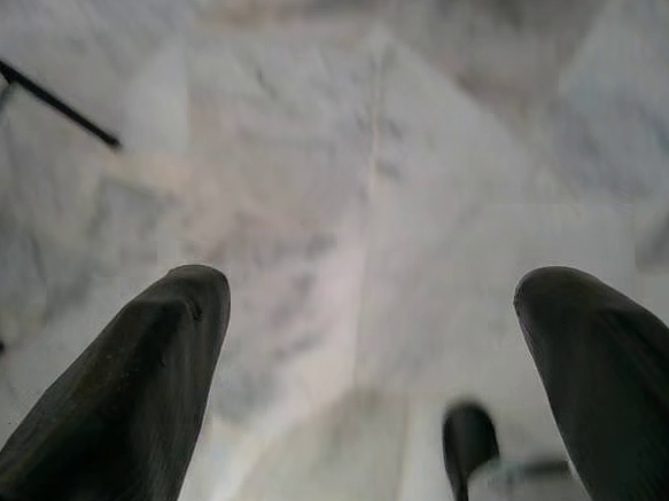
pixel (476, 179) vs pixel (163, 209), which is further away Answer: Pixel (163, 209).
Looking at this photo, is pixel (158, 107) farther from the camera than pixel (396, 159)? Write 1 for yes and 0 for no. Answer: 1
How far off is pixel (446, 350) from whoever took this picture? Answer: 639 millimeters.
